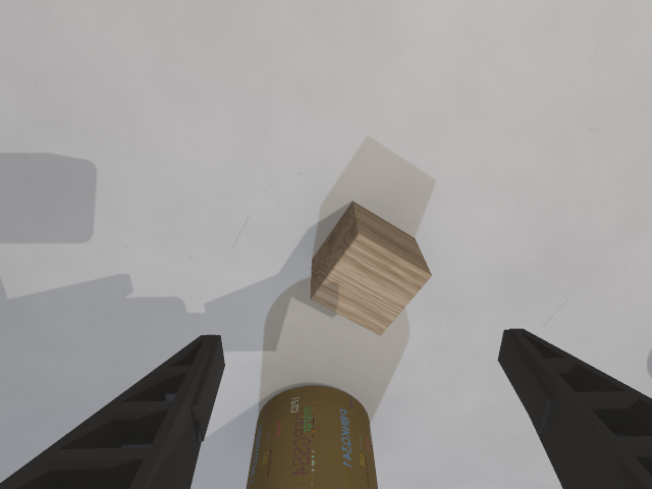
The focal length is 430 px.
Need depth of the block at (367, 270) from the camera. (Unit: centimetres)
19

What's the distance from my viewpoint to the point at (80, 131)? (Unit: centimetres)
20

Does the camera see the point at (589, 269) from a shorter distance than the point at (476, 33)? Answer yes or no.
No

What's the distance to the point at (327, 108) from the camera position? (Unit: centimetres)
19

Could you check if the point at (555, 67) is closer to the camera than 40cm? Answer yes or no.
Yes

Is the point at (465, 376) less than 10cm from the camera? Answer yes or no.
No

